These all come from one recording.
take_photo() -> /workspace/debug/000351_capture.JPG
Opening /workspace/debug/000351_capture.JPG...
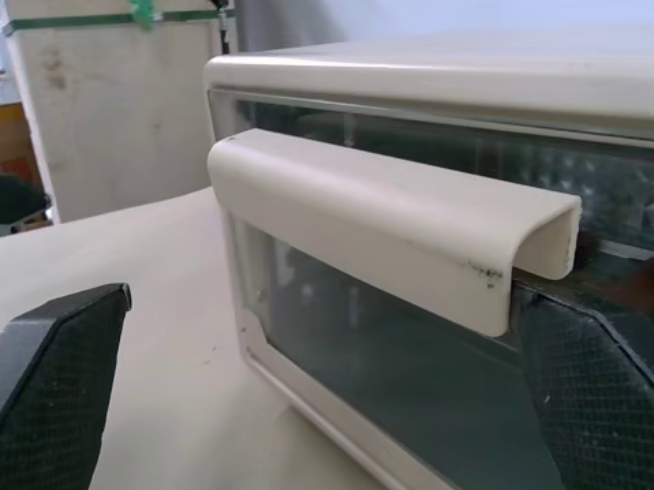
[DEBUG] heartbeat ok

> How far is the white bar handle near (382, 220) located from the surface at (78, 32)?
37.9 in
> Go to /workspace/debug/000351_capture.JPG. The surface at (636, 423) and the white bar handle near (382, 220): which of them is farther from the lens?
The white bar handle near (382, 220)
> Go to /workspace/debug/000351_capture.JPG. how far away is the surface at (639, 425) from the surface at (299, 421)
10.2 in
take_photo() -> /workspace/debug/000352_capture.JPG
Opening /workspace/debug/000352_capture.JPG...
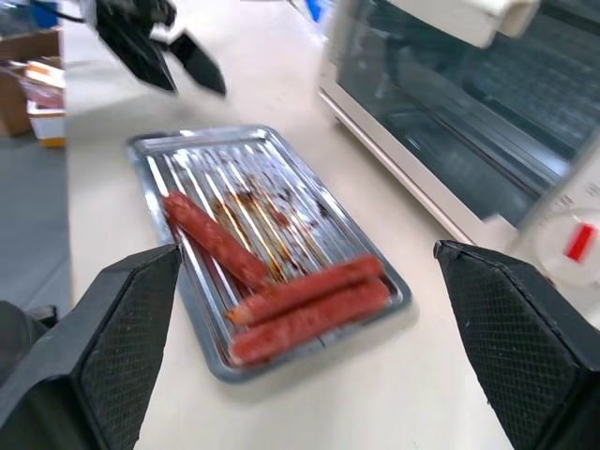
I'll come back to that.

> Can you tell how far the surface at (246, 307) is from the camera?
8.8 in
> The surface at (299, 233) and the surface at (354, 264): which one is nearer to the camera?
The surface at (354, 264)
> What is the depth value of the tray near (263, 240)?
11.6 in
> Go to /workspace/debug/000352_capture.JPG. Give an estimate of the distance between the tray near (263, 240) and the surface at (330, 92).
7.6 in
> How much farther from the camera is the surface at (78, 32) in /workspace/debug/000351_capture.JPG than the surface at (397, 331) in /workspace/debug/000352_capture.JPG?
25.4 in
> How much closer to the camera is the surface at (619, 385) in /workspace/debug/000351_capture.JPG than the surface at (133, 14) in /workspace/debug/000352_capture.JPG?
9.7 in
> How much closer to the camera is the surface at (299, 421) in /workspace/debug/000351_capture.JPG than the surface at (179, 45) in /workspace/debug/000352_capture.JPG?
2.4 in
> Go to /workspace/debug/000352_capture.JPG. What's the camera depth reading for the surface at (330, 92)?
15.6 in
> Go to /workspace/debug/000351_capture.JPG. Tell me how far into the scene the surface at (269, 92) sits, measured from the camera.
8.4 in
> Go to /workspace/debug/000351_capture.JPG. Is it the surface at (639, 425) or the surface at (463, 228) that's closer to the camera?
The surface at (639, 425)
